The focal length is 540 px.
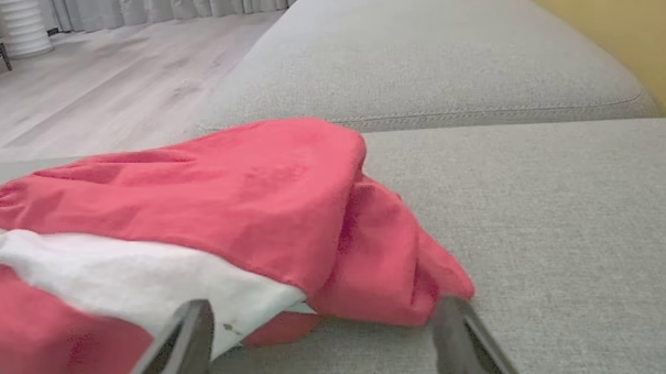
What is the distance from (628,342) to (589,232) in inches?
3.17

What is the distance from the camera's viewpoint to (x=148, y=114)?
1.938 metres

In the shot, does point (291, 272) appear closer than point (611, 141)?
Yes

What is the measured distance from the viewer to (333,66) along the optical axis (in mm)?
724

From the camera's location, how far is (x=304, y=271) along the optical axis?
192 millimetres

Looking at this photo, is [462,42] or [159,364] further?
[462,42]

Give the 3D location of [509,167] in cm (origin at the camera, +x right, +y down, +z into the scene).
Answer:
(11.4, -1.2, 36.1)

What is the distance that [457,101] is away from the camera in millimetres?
621

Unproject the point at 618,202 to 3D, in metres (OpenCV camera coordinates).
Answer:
(0.158, 0.009, 0.306)

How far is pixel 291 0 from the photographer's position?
3.728m

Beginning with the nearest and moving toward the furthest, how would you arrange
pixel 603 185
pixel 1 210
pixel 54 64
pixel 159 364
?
pixel 159 364 → pixel 1 210 → pixel 603 185 → pixel 54 64

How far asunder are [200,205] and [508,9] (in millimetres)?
882

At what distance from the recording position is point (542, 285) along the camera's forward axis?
24.3 cm

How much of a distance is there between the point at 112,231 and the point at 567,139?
0.331 m

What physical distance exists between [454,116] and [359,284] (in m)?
0.438

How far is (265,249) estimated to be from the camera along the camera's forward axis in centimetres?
18.9

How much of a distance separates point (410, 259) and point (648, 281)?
0.116 meters

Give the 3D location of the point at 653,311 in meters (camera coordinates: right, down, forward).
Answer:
(0.134, 0.052, 0.225)

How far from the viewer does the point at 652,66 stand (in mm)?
697

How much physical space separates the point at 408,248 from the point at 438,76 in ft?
1.570

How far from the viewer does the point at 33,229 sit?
20.6 cm

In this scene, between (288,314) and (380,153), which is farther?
(380,153)

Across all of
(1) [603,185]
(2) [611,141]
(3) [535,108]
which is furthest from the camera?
(3) [535,108]
